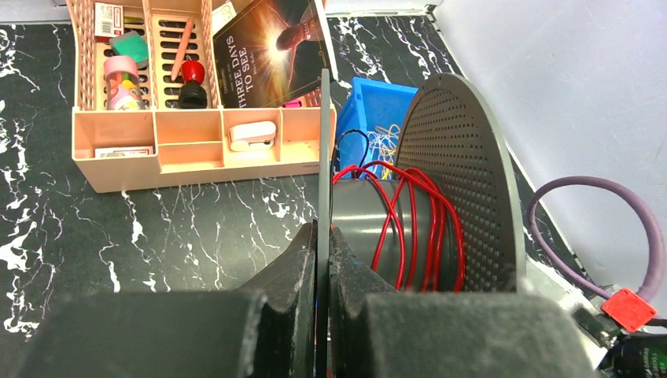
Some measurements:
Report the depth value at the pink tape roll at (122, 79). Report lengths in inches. Approx. 18.3 in.
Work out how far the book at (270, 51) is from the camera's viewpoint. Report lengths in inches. Approx. 18.1 in.
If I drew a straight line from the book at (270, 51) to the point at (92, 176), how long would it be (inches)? Approx. 10.7 in.
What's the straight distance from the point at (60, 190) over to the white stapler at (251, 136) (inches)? Approx. 9.8 in.
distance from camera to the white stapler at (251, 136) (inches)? Approx. 18.8 in.
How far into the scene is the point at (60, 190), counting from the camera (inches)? Approx. 16.6 in.
